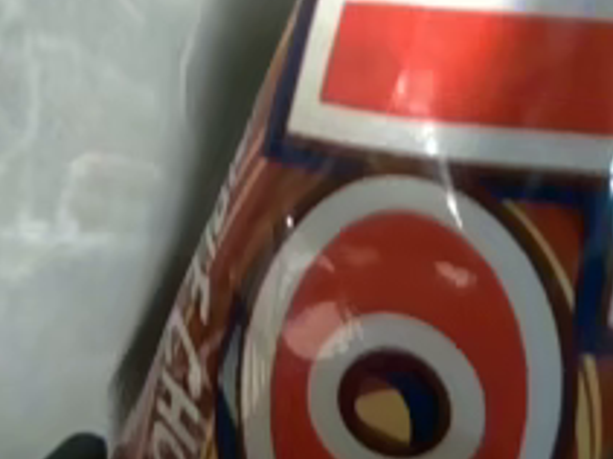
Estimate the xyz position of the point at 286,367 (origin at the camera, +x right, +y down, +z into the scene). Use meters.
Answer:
(-0.001, 0.009, 0.063)

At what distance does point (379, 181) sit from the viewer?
6.0 cm

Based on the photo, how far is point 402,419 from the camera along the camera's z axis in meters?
0.062

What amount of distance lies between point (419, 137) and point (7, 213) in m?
0.051

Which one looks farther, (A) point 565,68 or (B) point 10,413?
(B) point 10,413

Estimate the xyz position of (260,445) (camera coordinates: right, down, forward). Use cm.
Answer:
(-0.3, 1.4, 6.5)

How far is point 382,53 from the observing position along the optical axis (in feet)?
0.196

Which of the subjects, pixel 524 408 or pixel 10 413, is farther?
pixel 10 413

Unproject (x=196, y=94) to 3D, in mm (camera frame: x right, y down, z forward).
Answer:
(-10, -13, 88)

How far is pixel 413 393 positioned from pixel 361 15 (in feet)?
0.080

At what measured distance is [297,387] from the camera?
0.063 metres

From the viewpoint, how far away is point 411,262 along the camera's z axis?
60 millimetres

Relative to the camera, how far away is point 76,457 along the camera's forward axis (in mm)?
87

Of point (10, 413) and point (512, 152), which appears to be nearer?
point (512, 152)

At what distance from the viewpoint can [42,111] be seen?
0.293ft

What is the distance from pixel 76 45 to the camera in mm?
86

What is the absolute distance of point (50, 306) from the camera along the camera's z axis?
0.320 feet
